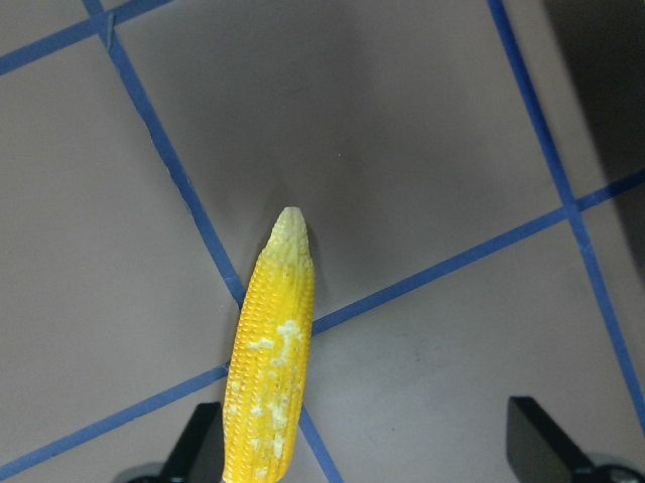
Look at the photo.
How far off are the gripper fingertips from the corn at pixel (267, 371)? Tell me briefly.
I estimate 133 millimetres.
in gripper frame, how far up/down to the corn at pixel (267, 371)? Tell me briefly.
Move the gripper 34 millimetres down.
